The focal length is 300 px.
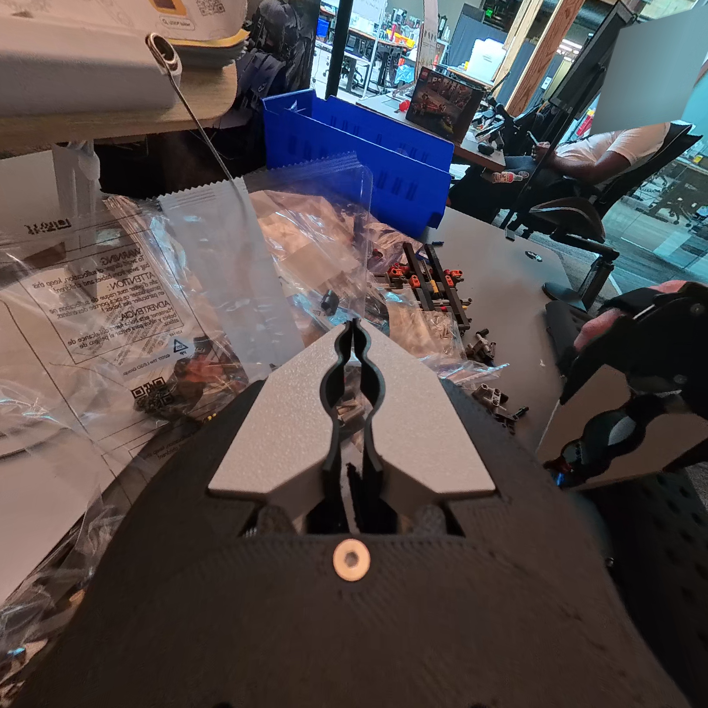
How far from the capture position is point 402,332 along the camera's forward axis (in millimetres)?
294

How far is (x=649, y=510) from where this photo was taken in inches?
8.90

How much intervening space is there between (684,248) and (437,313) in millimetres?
4988

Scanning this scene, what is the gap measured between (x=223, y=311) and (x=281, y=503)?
0.418 feet

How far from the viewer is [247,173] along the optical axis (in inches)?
18.94

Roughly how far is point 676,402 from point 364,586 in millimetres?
251

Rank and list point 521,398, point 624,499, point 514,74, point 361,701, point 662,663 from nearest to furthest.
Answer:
point 361,701
point 662,663
point 624,499
point 521,398
point 514,74

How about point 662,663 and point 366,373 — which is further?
point 662,663

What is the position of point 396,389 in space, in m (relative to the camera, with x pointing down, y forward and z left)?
(0.011, 0.091, -0.013)

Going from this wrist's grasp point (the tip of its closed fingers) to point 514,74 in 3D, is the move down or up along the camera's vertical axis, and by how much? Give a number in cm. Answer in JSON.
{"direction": "up", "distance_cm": 453.1}

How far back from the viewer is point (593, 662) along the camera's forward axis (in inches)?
1.54

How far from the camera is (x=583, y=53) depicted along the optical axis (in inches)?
46.89

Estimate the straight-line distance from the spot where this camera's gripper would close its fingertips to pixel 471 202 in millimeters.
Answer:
1855

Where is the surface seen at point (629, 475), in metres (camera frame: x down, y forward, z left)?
(0.084, 0.205, -0.190)

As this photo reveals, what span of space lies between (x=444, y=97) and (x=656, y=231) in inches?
151.77

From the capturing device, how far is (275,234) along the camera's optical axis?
312 mm

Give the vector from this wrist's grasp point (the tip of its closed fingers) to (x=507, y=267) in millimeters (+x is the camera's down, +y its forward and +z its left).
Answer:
(-133, 355, -262)

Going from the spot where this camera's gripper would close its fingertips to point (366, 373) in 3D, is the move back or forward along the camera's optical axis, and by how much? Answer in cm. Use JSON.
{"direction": "back", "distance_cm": 4.9}

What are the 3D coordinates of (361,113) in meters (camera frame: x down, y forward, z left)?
(-0.440, 0.543, -0.014)

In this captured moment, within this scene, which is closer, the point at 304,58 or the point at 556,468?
the point at 556,468

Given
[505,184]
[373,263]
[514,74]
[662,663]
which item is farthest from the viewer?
[514,74]

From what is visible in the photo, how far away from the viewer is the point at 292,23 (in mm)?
430

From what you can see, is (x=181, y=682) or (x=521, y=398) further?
(x=521, y=398)

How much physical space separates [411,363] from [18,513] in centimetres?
20.8

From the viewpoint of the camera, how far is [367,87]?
183.86 inches

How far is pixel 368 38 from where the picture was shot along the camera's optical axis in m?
4.28

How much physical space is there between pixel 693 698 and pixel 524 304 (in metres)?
0.39
